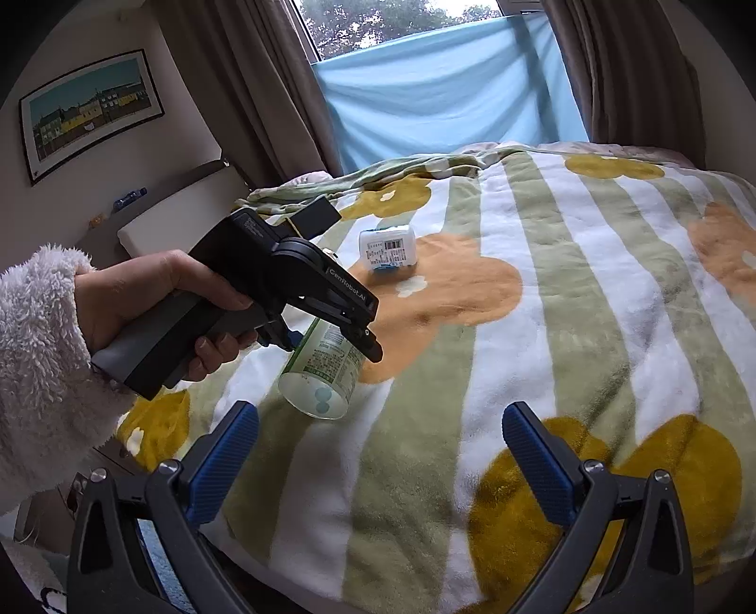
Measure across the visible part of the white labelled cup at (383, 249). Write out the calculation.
Physical span ≈ 8.0 cm
Edges: (359, 253), (415, 246)
Span in the image = √((415 - 359)² + (253 - 246)²) = 56 px
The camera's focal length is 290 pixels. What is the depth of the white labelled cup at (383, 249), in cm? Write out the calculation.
Distance from the camera = focal length × physical span / span in the image = 290 × 8.0 / 56 = 41.4 cm
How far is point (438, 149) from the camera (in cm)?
106.4
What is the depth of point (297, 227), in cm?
19.9
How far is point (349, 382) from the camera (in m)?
0.229
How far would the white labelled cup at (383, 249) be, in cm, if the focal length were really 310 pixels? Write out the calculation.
Distance from the camera = focal length × physical span / span in the image = 310 × 8.0 / 56 = 44.3 cm
